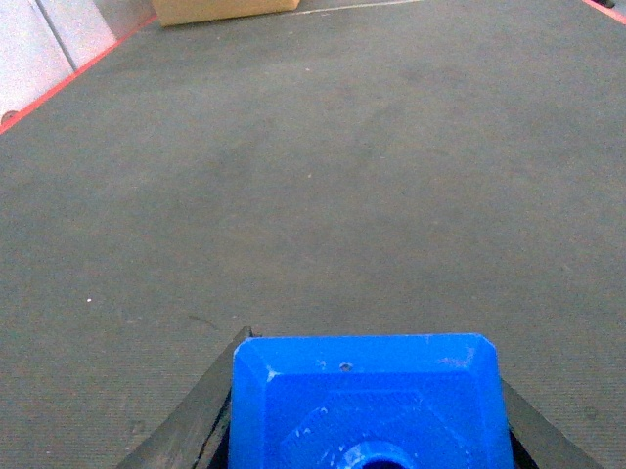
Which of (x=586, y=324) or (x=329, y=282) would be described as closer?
(x=586, y=324)

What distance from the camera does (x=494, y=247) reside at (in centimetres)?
38.6

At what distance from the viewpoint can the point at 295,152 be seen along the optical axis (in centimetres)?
57.5

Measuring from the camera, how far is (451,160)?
20.14 inches

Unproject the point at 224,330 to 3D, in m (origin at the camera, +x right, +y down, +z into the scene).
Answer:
(-0.087, 0.077, 0.354)

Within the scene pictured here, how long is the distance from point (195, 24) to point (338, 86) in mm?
818

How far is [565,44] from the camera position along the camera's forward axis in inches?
30.01

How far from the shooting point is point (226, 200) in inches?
19.98

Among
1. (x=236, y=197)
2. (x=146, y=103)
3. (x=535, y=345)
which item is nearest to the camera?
(x=535, y=345)

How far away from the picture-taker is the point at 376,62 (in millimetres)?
815

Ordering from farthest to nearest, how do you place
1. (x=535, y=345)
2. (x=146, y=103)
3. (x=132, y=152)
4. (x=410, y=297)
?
(x=146, y=103), (x=132, y=152), (x=410, y=297), (x=535, y=345)

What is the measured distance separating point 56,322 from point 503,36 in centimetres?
95.2

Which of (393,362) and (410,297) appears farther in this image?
(410,297)

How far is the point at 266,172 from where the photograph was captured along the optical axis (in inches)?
21.46

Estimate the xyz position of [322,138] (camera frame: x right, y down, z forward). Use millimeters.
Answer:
(1, -162, 599)

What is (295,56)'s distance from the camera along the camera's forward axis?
91.3cm

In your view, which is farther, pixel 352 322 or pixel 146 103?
pixel 146 103

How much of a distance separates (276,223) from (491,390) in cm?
40.4

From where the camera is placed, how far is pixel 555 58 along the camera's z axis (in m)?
0.722

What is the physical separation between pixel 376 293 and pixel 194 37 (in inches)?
43.95

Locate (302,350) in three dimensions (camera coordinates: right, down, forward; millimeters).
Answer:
(-3, 19, 70)

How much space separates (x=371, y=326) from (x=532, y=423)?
271mm

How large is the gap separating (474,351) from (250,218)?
1.381ft
